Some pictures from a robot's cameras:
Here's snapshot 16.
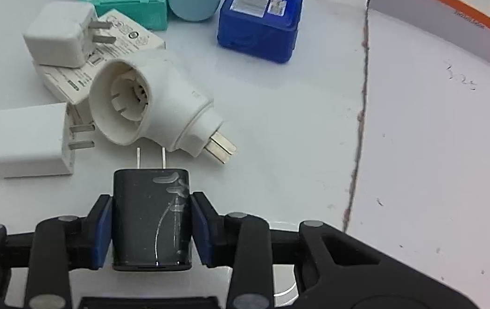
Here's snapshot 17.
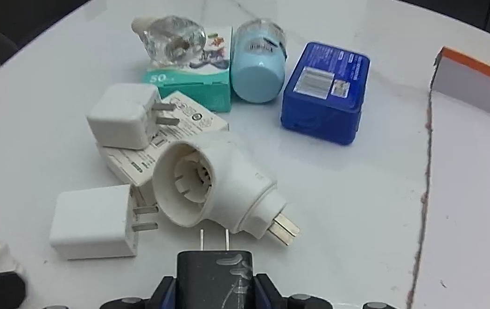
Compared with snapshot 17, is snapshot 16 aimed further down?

Yes.

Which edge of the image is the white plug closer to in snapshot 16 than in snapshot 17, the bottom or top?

Top.

